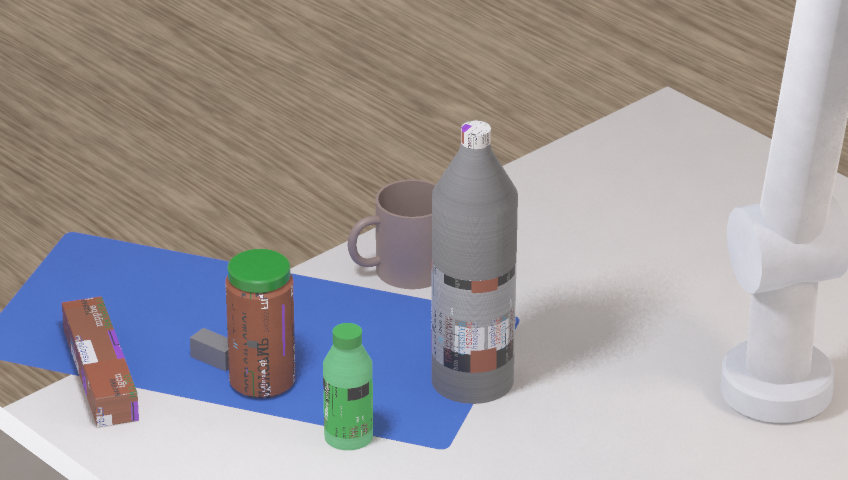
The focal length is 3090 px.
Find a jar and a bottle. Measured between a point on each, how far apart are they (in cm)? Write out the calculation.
Jar: at (260, 323), depth ≈ 320.8 cm
Bottle: at (474, 273), depth ≈ 317.1 cm
Gap across the image ≈ 22.7 cm
Depth gap = 320.8 - 317.1 = 3.7 cm
Distance = sqrt(gap across the image^2 + depth gap^2) = sqrt(22.7^2 + 3.7^2) = 23.0 cm
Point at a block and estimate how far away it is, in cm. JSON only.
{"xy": [210, 348], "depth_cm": 330.4}
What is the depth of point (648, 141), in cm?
371.6
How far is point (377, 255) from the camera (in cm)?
345.3
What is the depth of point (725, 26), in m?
5.588
